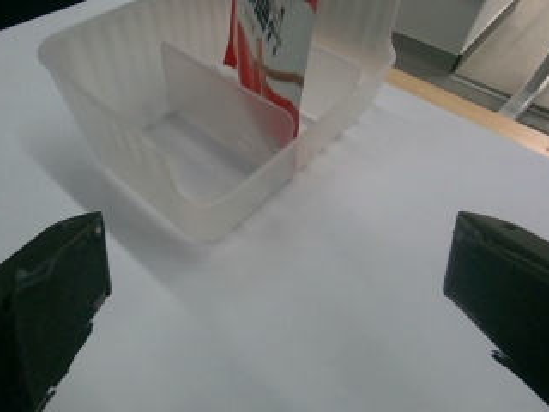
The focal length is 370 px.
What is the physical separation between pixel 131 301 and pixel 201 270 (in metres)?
0.04

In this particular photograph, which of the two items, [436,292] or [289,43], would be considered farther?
[436,292]

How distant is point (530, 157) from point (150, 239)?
30.0cm

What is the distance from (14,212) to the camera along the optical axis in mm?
243

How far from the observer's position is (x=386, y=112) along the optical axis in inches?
13.22

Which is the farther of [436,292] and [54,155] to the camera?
[54,155]

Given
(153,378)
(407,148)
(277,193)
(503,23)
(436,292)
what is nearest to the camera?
(153,378)

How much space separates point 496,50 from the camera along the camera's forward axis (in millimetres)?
1711

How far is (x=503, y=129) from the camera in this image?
36.3 cm

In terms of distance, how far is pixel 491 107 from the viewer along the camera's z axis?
4.774 feet

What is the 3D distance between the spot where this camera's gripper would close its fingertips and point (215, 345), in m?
0.11

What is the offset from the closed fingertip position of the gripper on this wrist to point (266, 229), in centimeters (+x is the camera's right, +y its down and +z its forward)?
(-0.5, 0.7, 13.6)

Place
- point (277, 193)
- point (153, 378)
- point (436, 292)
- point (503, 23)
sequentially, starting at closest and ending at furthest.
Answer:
1. point (153, 378)
2. point (436, 292)
3. point (277, 193)
4. point (503, 23)

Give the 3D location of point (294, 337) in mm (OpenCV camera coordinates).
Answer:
(10, 72, 206)

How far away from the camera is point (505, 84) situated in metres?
1.55

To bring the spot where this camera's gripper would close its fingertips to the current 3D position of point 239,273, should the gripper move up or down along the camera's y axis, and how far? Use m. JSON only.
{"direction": "down", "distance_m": 0.033}

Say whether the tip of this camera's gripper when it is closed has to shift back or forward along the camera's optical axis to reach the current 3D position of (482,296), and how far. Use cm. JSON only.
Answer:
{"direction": "back", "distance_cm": 3.2}

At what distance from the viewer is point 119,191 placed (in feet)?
0.85

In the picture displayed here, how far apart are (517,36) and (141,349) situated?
2173 millimetres

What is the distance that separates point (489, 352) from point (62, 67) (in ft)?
0.99

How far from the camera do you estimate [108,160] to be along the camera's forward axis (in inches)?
9.65

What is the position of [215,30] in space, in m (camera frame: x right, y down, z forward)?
(-0.051, -0.151, 0.316)

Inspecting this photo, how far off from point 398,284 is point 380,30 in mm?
202

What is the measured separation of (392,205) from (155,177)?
6.50 inches

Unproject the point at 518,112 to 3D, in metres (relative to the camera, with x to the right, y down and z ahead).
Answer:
(0.865, -0.332, 1.391)

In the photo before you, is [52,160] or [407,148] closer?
[52,160]

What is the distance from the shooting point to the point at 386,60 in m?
0.30
